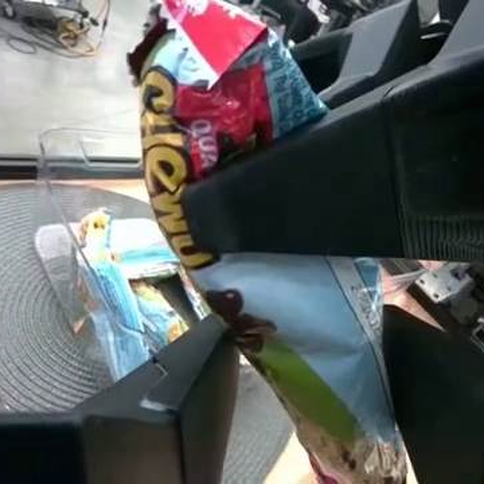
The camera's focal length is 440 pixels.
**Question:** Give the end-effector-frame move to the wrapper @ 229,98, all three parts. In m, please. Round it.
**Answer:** Left: 0.02 m, up: 0.05 m and back: 0.02 m

